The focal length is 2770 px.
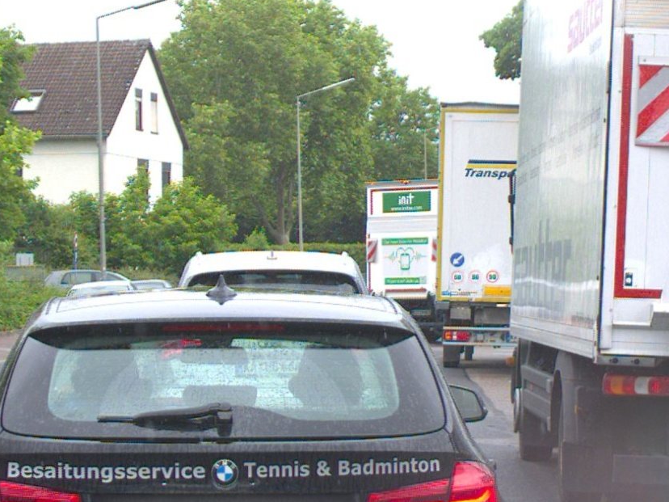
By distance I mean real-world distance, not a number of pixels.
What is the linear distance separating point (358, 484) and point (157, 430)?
2.36 feet

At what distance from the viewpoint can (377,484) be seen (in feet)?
24.2

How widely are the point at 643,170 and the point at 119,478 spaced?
7802 millimetres

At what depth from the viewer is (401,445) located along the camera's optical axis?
7469 mm

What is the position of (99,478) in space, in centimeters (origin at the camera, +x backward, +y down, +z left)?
(-732, 60, 62)

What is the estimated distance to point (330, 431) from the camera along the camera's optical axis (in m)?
8.20

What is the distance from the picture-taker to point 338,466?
7.41 meters

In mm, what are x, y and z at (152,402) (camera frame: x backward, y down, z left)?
(-8198, 447, 540)

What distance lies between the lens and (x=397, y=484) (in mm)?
7380

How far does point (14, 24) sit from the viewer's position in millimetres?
72767

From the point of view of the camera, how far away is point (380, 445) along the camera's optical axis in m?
7.44

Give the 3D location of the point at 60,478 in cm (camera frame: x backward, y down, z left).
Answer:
(-733, 60, 73)

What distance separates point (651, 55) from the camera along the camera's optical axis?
17.3 m

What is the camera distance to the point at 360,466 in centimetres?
723
